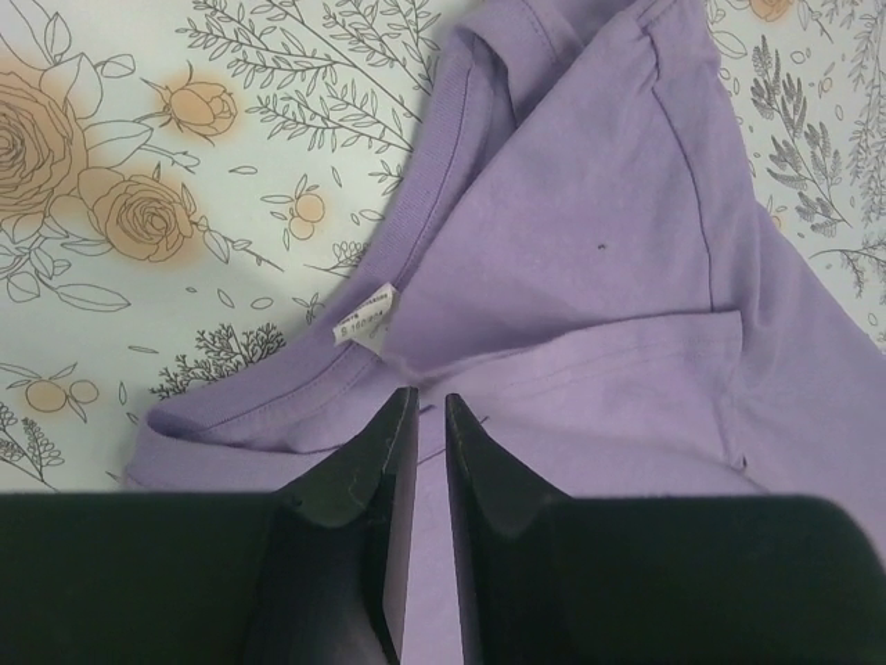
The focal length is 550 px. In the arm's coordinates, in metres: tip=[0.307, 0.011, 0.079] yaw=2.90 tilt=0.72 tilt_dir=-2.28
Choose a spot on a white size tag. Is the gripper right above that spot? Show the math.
White size tag: pixel (364, 329)
Going straight down, the gripper lands at: (373, 351)
Offset right in the image ~ -0.004 m
Offset up in the image ~ 0.009 m
Image right, in the arm's axes = (cos(yaw), sin(yaw)) = (cos(2.90), sin(2.90)) = (-0.971, 0.239)
Image up, in the arm's axes = (-sin(yaw), cos(yaw)) = (-0.239, -0.971)
Move = offset right * image right + offset up * image up = -0.004 * (-0.971, 0.239) + 0.009 * (-0.239, -0.971) = (0.002, -0.010) m
Target = tip + move = (0.307, 0.011) + (0.002, -0.010) = (0.309, 0.001) m
Distance to move = sqrt(0.002**2 + (-0.010)**2) = 0.010 m
Lined up (within 0.02 m)? 0.010 < 0.02, so yes
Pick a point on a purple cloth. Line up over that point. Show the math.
Purple cloth: pixel (598, 280)
Going straight down, the gripper lands at: (373, 351)
Offset right in the image ~ 0.094 m
Offset up in the image ~ 0.023 m
Image right, in the arm's axes = (cos(yaw), sin(yaw)) = (cos(2.90), sin(2.90)) = (-0.971, 0.239)
Image up, in the arm's axes = (-sin(yaw), cos(yaw)) = (-0.239, -0.971)
Move = offset right * image right + offset up * image up = 0.094 * (-0.971, 0.239) + 0.023 * (-0.239, -0.971) = (-0.097, 0.000) m
Target = tip + move = (0.307, 0.011) + (-0.097, 0.000) = (0.210, 0.011) m
Distance to move = sqrt((-0.097)**2 + 0.000**2) = 0.097 m
Lined up before the move (within 0.02 m)? 0.097 >= 0.02, so no
